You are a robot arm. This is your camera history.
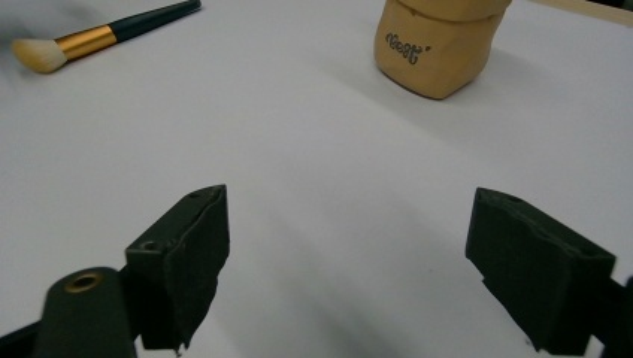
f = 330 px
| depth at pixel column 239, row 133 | 228 mm. |
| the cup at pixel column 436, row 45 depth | 208 mm. |
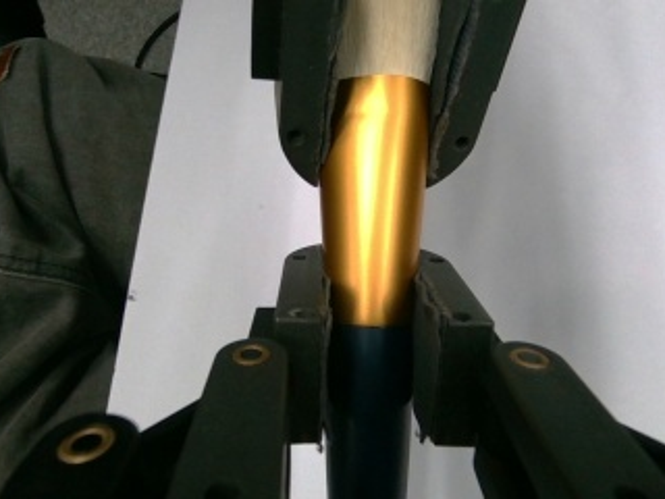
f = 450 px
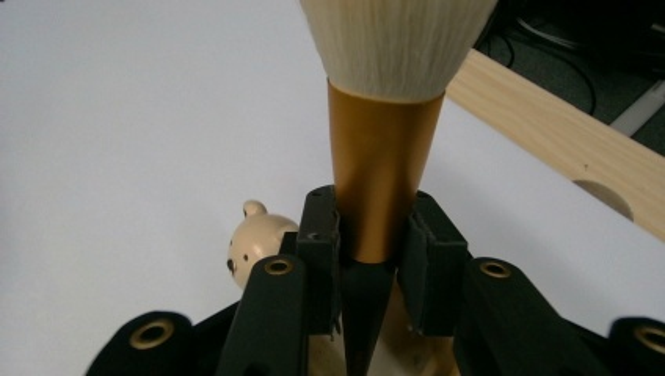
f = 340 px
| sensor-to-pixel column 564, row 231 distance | 215 mm. |
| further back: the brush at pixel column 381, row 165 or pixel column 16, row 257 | Pixel column 16, row 257. |
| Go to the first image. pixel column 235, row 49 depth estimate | 298 mm. |
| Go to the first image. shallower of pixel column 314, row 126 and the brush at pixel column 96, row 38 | Pixel column 314, row 126. |
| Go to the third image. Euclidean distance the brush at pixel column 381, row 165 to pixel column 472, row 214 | 173 mm. |
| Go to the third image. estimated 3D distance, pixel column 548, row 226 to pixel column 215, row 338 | 222 mm. |
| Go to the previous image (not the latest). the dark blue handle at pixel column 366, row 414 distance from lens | 82 mm. |
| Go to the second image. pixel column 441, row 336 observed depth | 69 mm. |
